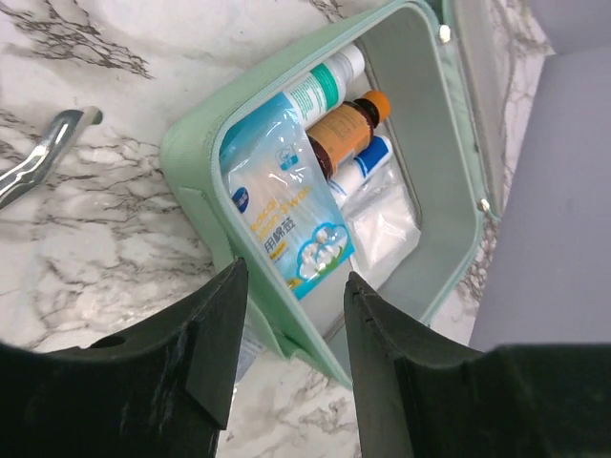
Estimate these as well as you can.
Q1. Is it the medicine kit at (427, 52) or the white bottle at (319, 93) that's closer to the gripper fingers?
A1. the white bottle

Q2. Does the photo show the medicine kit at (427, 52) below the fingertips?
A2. no

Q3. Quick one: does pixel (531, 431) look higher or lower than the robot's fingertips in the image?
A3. lower

